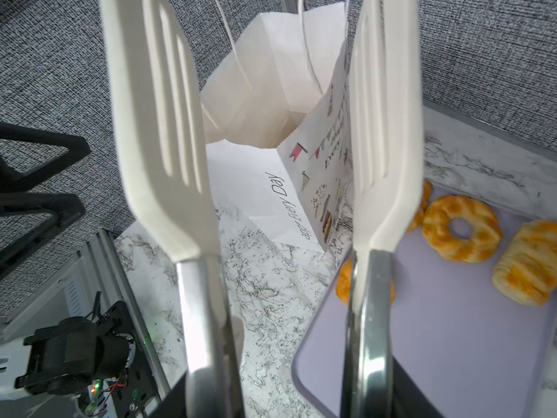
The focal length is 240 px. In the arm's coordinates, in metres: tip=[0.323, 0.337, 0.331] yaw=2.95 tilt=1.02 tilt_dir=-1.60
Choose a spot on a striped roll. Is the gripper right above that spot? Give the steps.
Striped roll: at (534, 262)
Going straight down, the gripper lands at: (347, 351)
Gap right in the image ≈ 0.247 m
Gap up in the image ≈ 0.089 m
Image right, in the arm's axes = (cos(yaw), sin(yaw)) = (cos(2.95), sin(2.95)) = (-0.982, 0.190)
Image up, in the arm's axes = (-sin(yaw), cos(yaw)) = (-0.190, -0.982)
Move = gap right × image right + gap up × image up = 0.247 × (-0.982, 0.190) + 0.089 × (-0.190, -0.982) = (-0.259, -0.040) m
New position = tip + move = (0.323, 0.337) + (-0.259, -0.040) = (0.064, 0.297) m
Length of the move = √((-0.259)² + (-0.040)²) = 0.262 m
Lined up (within 0.02 m)? 0.262 ≥ 0.02, so no
